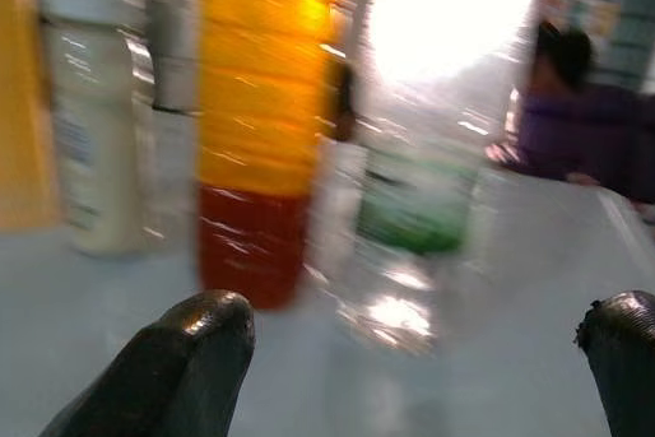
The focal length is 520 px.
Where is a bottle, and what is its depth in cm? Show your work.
Pixel: (97, 49)
Edge pixels: (53, 121), (151, 111)
Span in pixels = √((151 - 53)² + (121 - 111)²) = 99 px
Real span ≈ 4.7 cm
Depth = focal length × real span / span in pixels = 520 × 4.7 / 99 = 24.7 cm
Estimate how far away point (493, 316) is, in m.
0.29
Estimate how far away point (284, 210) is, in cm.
23.1
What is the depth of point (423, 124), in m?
0.20
